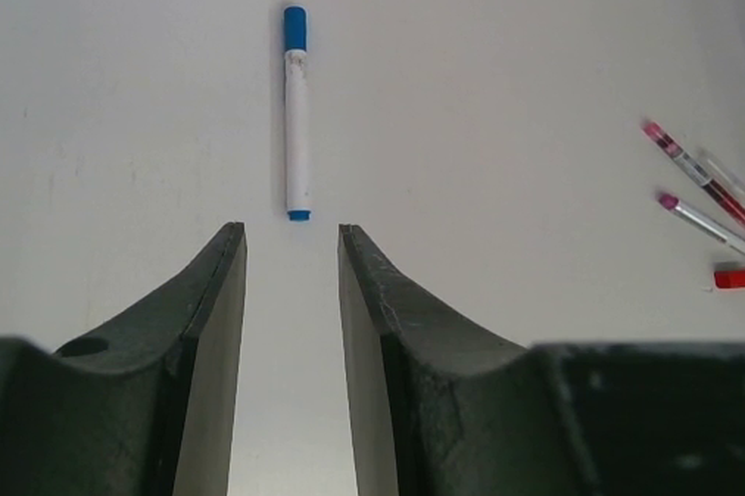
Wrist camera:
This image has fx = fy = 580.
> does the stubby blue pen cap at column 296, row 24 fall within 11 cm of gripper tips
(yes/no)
no
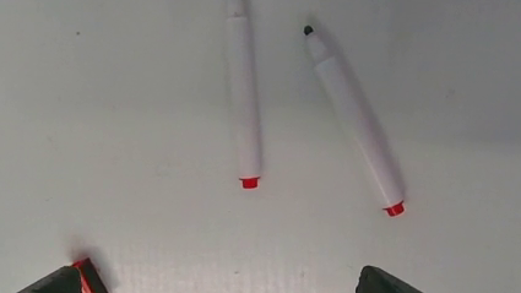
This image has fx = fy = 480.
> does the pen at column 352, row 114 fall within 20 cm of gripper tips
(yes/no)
yes
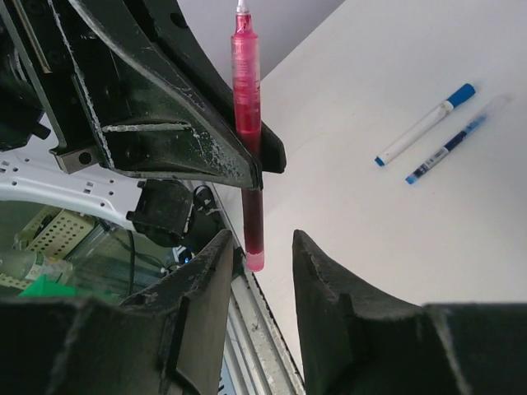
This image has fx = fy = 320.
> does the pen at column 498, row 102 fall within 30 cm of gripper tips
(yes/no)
no
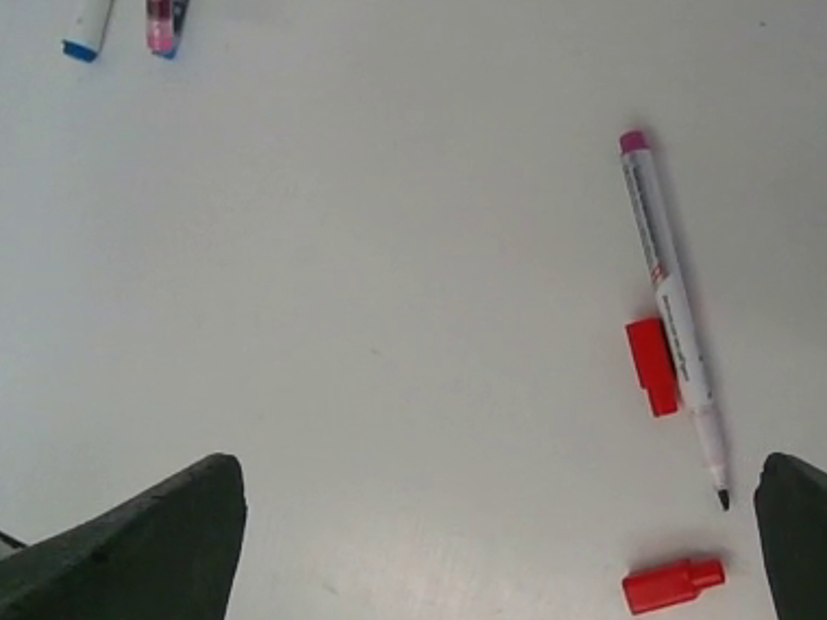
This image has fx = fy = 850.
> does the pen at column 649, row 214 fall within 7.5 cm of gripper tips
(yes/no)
no
